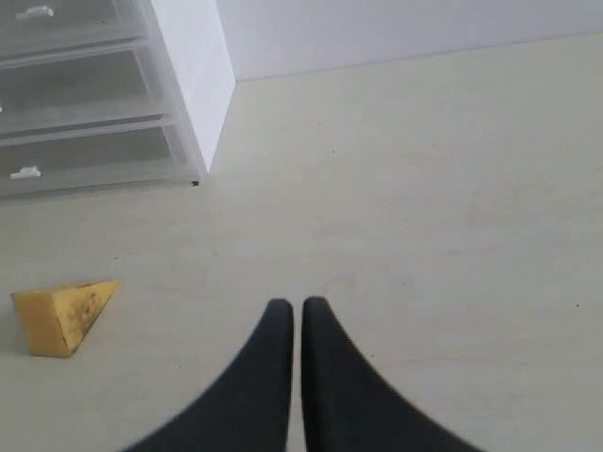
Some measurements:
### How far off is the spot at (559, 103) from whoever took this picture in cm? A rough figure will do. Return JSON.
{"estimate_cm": 50}

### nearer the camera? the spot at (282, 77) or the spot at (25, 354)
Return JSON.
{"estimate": "spot at (25, 354)"}

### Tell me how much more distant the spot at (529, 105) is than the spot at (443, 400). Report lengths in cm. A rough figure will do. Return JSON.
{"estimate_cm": 24}

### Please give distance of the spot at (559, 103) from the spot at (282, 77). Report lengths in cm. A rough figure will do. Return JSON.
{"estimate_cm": 35}

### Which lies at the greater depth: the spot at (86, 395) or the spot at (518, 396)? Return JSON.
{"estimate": "spot at (86, 395)"}

